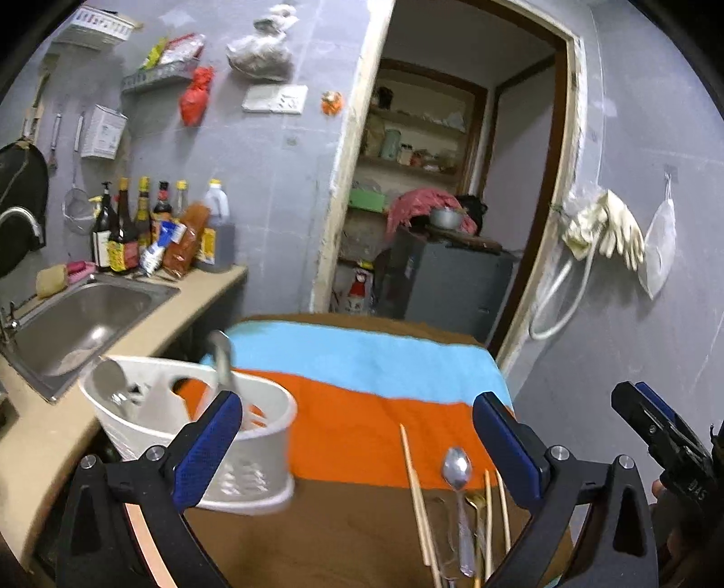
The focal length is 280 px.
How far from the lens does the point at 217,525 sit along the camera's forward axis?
17.5cm

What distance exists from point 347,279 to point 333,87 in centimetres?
155.7

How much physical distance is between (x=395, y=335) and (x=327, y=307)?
39.2 centimetres

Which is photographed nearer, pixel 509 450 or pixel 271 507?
pixel 509 450

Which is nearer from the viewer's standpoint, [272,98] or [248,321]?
[248,321]

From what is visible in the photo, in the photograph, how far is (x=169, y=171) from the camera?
0.636m

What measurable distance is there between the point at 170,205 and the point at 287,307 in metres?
0.511

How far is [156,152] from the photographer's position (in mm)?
601

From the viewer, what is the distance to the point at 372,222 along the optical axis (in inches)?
77.27

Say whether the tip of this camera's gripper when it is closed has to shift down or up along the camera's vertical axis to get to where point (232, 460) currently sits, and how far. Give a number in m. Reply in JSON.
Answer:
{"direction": "down", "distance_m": 0.066}

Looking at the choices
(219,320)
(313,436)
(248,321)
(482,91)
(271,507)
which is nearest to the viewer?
(271,507)

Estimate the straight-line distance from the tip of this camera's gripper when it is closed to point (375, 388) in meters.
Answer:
0.288

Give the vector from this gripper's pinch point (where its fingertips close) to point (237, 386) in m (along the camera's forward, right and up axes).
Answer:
(0.073, -0.096, -0.022)

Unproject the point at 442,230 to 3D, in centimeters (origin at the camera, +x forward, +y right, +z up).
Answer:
(136.5, 44.1, 44.3)

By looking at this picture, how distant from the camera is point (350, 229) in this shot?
2013 mm

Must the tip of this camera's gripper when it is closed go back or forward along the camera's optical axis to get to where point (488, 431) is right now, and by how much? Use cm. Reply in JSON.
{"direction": "back", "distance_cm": 3.9}

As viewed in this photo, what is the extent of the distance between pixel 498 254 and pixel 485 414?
127.5cm

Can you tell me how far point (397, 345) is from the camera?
0.503 metres

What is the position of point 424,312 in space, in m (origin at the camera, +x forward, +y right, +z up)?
(1.251, 0.305, 0.013)

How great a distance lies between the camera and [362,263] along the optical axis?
1.999 metres

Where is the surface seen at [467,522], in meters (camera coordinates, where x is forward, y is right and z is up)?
(0.220, 0.118, -0.223)

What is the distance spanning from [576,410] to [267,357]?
2.941 ft

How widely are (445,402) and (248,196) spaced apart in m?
0.709

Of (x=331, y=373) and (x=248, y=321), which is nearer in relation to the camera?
(x=331, y=373)

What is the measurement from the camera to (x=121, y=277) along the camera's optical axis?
544 mm

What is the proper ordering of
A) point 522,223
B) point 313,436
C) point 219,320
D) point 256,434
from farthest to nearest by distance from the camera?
point 522,223
point 219,320
point 313,436
point 256,434

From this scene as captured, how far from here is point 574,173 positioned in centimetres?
63.4
